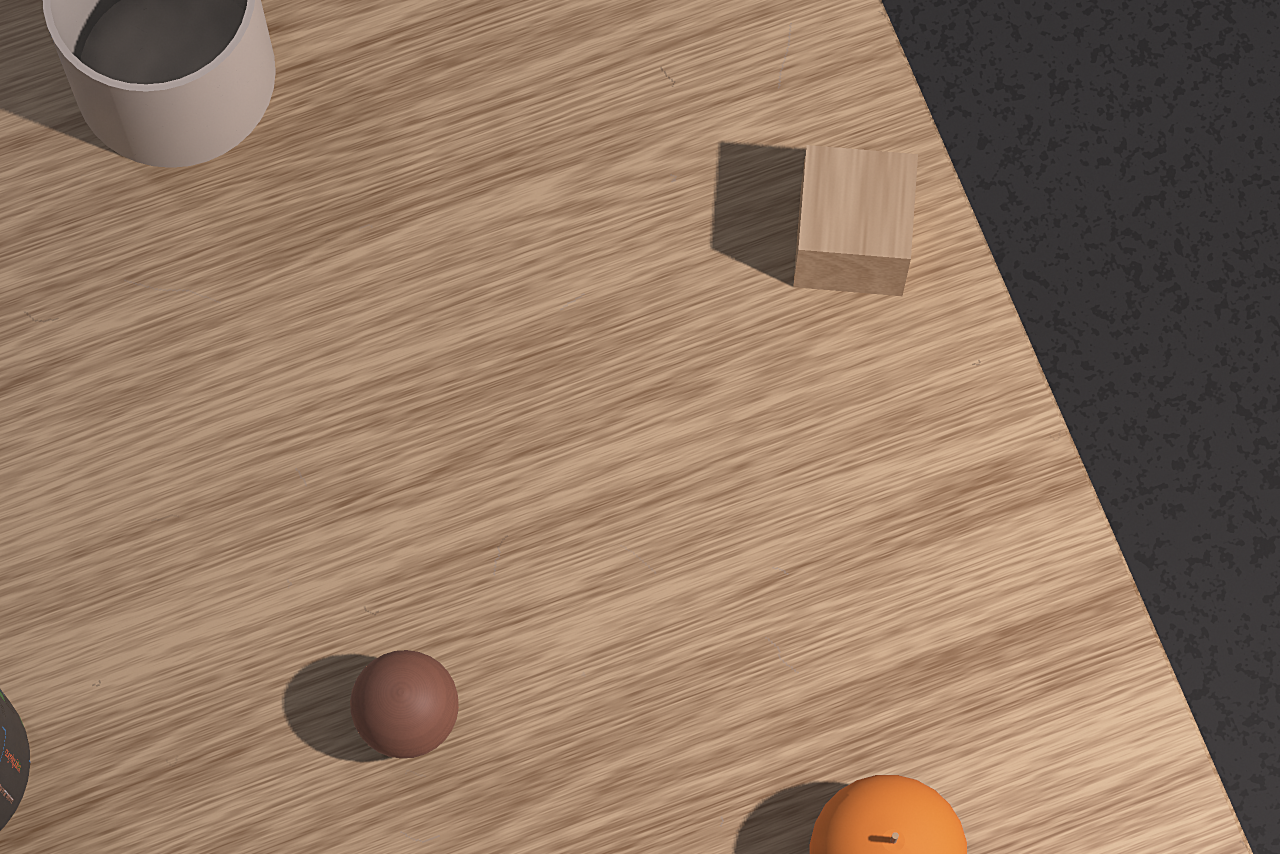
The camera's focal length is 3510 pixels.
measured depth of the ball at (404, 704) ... 135 centimeters.
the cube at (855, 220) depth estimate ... 141 centimeters.
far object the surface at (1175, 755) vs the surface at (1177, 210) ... The surface at (1177, 210).
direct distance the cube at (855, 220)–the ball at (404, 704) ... 27 centimeters.
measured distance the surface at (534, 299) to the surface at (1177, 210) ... 90 centimeters.
